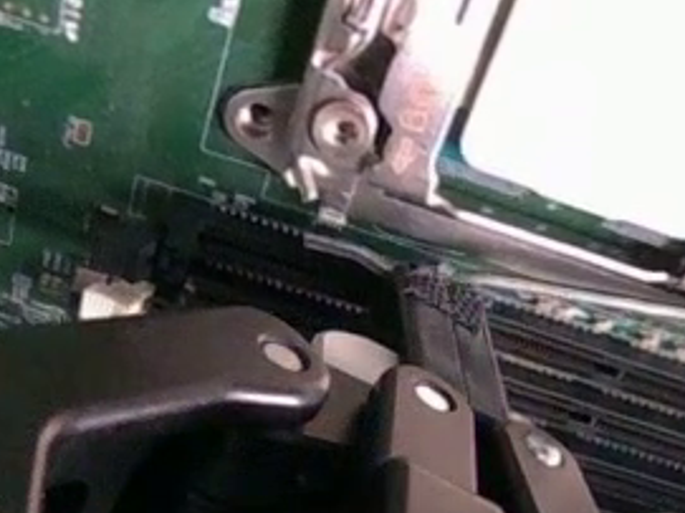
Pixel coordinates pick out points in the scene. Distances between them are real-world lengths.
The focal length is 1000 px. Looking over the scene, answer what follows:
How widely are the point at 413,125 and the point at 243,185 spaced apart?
0.030m

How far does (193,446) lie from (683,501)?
0.106 metres

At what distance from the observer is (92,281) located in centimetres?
15.1

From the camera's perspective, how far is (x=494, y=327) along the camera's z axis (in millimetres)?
159

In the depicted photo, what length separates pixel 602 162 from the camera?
0.459 ft

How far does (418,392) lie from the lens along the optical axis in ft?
0.385

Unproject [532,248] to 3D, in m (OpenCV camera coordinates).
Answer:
(0.029, -0.001, 0.154)

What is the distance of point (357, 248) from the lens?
6.22 inches

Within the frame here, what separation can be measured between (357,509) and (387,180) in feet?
0.193

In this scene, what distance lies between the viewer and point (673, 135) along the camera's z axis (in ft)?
0.452

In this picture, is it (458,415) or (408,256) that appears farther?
(408,256)

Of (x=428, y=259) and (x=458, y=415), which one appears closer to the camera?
(x=458, y=415)

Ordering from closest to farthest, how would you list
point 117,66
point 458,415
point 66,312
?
1. point 458,415
2. point 117,66
3. point 66,312

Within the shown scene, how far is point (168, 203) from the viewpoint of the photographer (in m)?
0.158

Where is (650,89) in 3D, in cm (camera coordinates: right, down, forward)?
(4.1, -2.2, 13.5)

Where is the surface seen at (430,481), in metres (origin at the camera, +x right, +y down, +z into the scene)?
(0.009, 0.022, 0.097)

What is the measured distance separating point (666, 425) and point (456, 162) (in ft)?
0.193

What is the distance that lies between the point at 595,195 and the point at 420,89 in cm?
2.9

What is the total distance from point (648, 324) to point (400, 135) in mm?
53

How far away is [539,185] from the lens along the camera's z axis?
0.466 ft

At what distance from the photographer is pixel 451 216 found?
15.1 centimetres

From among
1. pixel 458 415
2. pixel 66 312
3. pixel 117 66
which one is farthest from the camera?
pixel 66 312
